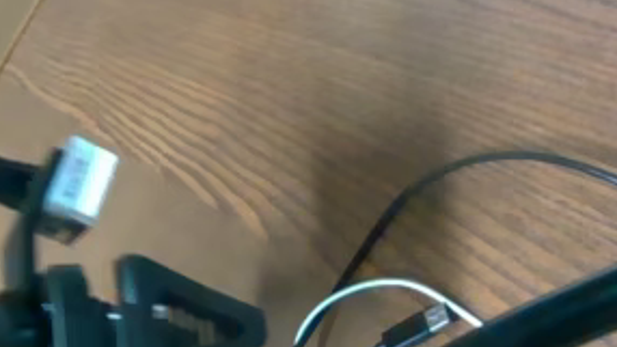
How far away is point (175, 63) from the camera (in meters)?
0.614

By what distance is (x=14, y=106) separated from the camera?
0.757 metres

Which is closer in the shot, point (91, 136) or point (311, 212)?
point (311, 212)

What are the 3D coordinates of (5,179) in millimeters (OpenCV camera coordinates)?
(-148, 3, 330)

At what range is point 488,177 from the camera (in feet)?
1.314

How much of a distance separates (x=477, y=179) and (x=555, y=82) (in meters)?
0.065

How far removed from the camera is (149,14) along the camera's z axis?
0.671 metres

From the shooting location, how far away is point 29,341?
0.270m

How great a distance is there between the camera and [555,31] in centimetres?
41.8

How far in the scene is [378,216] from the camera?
0.429 meters

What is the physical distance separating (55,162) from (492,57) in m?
0.260

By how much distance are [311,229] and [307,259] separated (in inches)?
0.80

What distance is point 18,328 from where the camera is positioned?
0.887ft

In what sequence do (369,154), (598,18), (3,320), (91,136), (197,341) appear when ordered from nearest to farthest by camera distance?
(3,320) → (197,341) → (598,18) → (369,154) → (91,136)

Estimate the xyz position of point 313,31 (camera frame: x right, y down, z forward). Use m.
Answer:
(0.002, -0.102, 0.530)

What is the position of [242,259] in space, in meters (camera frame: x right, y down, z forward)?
(-0.046, 0.059, 0.474)

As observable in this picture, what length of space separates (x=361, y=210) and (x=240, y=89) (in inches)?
6.54

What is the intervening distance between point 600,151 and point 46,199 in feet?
0.892

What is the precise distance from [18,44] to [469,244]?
25.02 inches

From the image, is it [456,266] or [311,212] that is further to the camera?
[311,212]

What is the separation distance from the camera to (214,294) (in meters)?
0.304

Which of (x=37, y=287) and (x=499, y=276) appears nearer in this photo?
(x=37, y=287)

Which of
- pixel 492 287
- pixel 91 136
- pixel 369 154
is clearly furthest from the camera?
pixel 91 136
